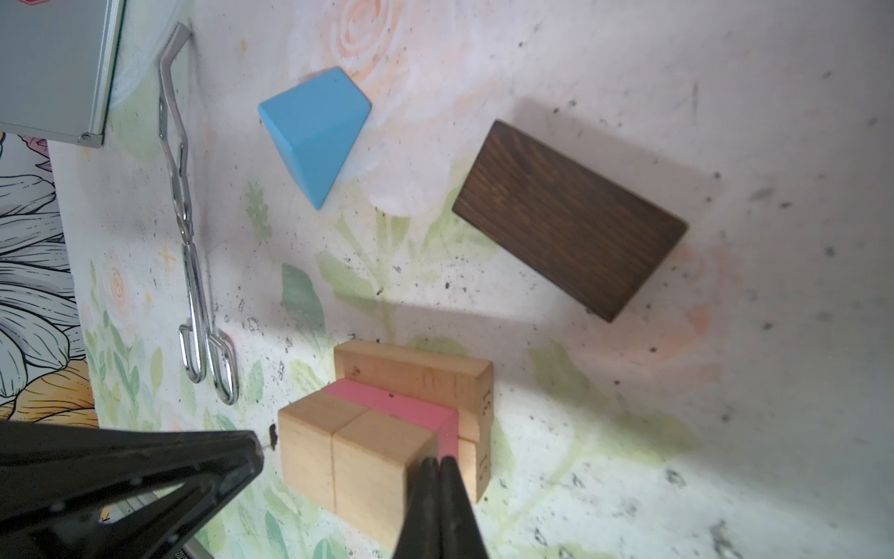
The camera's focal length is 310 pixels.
Operator: Depth estimate for the light blue block, please.
Robot: The light blue block sits about 12.9 centimeters away.
Operator: The rectangular dark brown bar @ (572,224) length?
Robot: around 5.9 centimeters
Operator: Of the pink bar @ (436,418) and the rectangular dark brown bar @ (572,224), which sits deeper in the scene?
Robot: The pink bar is more distant.
Operator: How far from the rectangular dark brown bar @ (572,224) is the light blue block @ (314,117)?
Robot: Roughly 11.0 centimeters.
